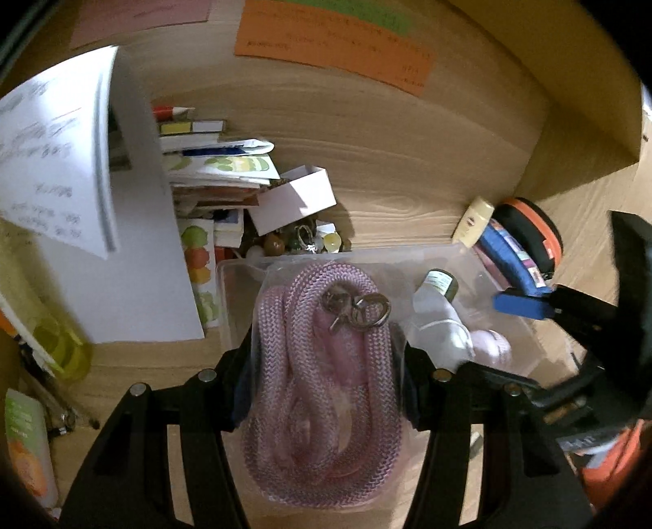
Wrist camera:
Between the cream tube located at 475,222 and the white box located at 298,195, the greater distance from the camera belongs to the cream tube.
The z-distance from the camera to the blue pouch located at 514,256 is 31.6 centimeters.
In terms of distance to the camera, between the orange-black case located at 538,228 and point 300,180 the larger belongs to the orange-black case located at 538,228.
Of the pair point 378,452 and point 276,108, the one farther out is point 276,108.
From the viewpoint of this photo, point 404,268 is 24.4 centimeters away.
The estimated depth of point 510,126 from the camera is 28.3 centimeters.
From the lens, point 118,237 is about 10.7 centimeters away.
